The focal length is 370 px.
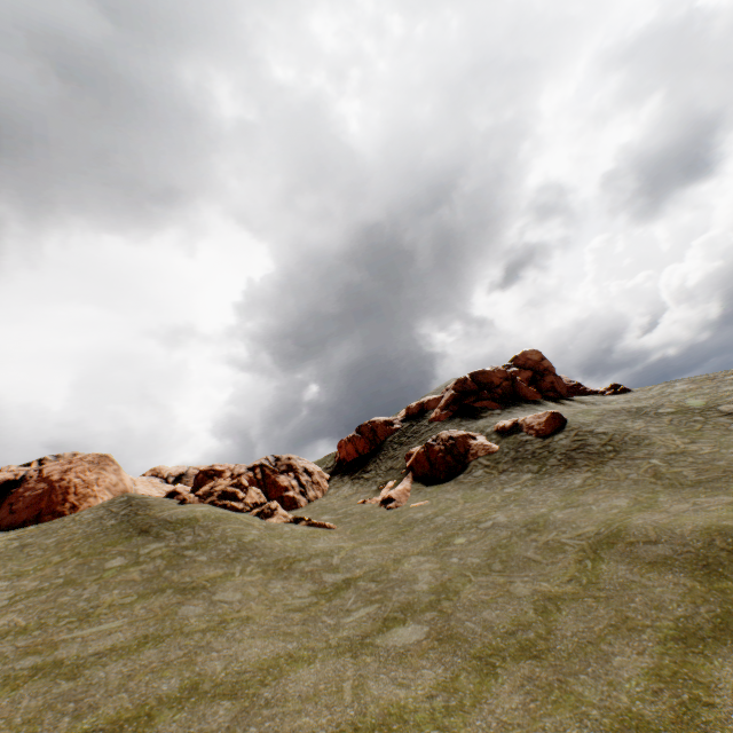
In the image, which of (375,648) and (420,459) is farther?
(420,459)

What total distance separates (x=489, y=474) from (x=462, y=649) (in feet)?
53.0

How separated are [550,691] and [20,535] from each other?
98.2ft

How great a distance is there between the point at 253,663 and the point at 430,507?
1481 centimetres

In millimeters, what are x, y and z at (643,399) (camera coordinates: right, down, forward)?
(27122, 3201, 35938)

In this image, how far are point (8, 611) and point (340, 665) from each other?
1262 cm

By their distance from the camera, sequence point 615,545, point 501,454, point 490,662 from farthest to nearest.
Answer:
point 501,454, point 615,545, point 490,662

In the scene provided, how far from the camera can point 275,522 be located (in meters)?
21.8

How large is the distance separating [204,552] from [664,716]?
16.6 meters

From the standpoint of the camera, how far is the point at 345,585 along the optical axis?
548 inches

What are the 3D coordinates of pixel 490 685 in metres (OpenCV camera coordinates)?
(2.80, 7.19, 8.26)

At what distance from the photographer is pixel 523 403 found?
3612 cm

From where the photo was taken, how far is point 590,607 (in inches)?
398

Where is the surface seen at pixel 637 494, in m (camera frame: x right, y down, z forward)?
(12.02, 5.67, 16.27)

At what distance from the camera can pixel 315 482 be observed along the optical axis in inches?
1401

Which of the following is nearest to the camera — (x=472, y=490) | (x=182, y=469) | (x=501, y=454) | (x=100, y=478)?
(x=472, y=490)

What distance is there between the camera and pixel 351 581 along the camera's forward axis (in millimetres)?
14219

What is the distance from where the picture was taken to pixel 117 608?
41.5ft

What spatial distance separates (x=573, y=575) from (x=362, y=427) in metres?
31.6

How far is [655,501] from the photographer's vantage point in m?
15.1

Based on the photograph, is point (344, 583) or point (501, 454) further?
point (501, 454)

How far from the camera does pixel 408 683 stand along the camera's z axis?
8.58m

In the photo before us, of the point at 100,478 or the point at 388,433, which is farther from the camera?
the point at 388,433
